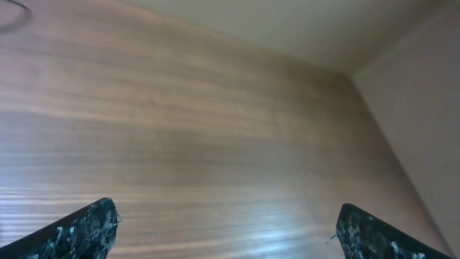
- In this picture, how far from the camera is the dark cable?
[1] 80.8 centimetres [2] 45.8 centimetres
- [2] 45.8 centimetres
